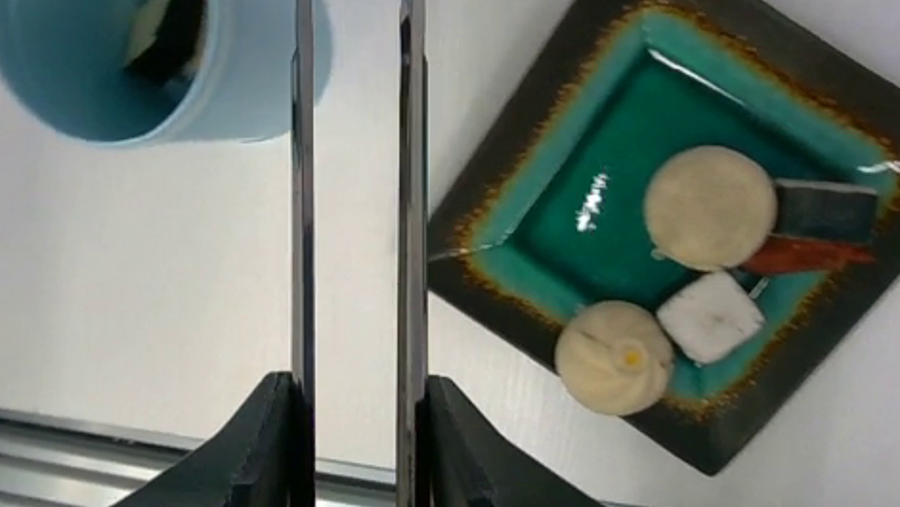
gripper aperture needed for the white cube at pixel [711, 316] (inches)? Around 1.6 inches.
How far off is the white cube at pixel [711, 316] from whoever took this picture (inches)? Around 14.7 inches.
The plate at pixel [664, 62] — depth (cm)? Around 37.3 centimetres.
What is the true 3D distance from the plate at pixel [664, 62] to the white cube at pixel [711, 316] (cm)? Around 13.0 centimetres.
